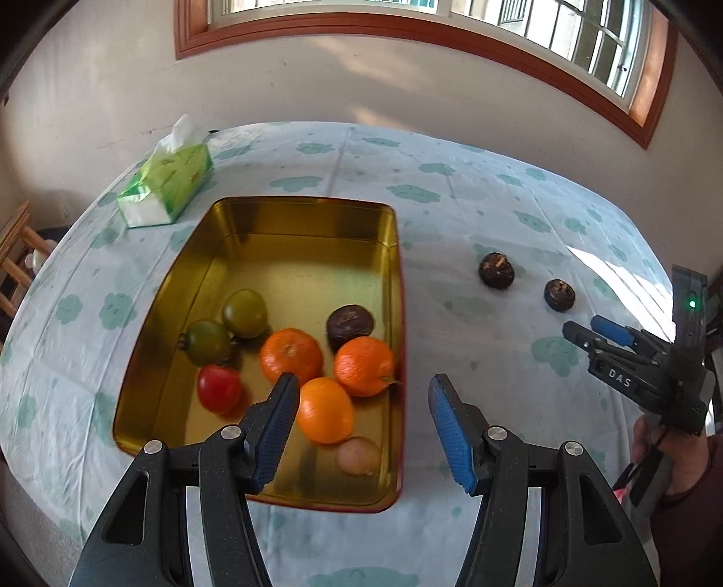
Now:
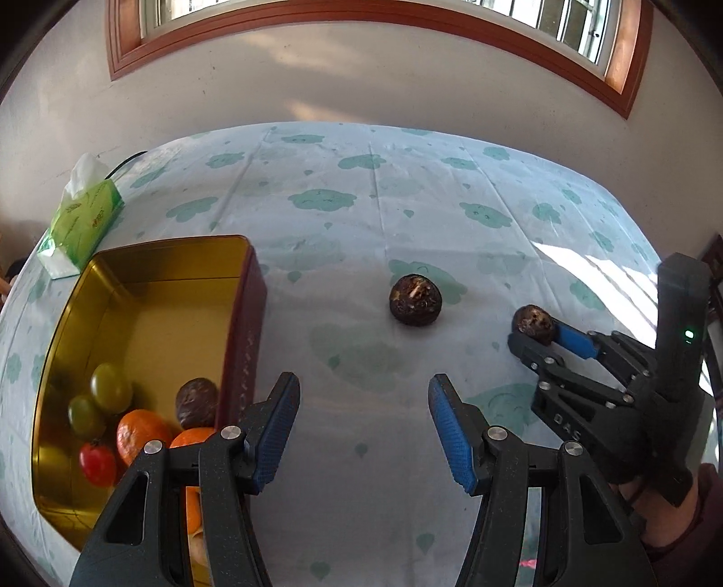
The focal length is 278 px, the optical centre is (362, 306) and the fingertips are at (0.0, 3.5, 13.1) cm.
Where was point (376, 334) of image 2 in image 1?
[473, 290]
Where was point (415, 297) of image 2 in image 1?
[500, 266]
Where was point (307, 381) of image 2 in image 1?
[430, 316]
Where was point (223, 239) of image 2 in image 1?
[368, 205]
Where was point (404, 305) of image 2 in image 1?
[493, 271]
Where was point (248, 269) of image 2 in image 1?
[395, 229]
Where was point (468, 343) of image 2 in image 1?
[531, 305]
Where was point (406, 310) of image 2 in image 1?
[494, 275]
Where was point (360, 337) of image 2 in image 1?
[462, 291]
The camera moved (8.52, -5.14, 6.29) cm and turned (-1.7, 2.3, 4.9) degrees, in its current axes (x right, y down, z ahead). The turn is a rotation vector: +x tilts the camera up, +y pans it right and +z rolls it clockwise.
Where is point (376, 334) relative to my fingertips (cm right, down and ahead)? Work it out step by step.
Same point in image 1: (473, 290)
Lens distortion: too large to triangulate
Depth ≈ 19.6 cm
Right of the camera = (x - centre x) · depth / focal length = (376 - 362) · 19.6 / 278 = 1.0 cm
Down from the camera = (y - centre y) · depth / focal length = (334 - 306) · 19.6 / 278 = 2.0 cm
From the fingertips = (right, down, depth) - fingertips = (1.0, 2.0, 19.6) - (0.0, 3.5, 13.1) = (1.0, -1.5, 6.5) cm
Between the fingers? no
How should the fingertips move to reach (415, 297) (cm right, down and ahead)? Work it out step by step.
Same point in image 1: (500, 266)
Lens distortion: too large to triangulate
Depth ≈ 18.9 cm
Right of the camera = (x - centre x) · depth / focal length = (415 - 362) · 18.9 / 278 = 3.6 cm
Down from the camera = (y - centre y) · depth / focal length = (297 - 306) · 18.9 / 278 = -0.6 cm
From the fingertips = (right, down, depth) - fingertips = (3.6, -0.6, 18.9) - (0.0, 3.5, 13.1) = (3.6, -4.1, 5.8) cm
Between the fingers? no
